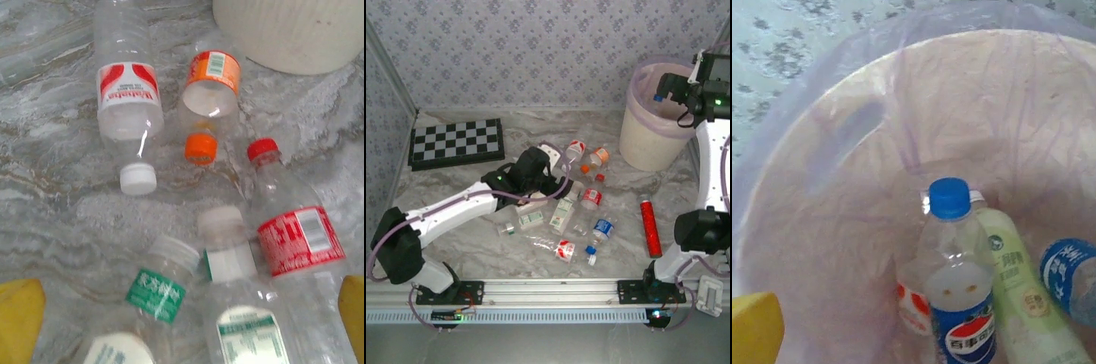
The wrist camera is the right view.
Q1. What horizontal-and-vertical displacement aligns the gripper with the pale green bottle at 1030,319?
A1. 2.3 in right, then 6.7 in down.

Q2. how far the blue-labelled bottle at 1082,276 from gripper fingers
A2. 8.7 in.

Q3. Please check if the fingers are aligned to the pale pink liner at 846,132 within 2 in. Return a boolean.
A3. False

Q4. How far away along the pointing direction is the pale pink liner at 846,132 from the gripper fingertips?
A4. 7.3 in.

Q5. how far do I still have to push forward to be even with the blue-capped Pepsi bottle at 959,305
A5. 5.5 in.

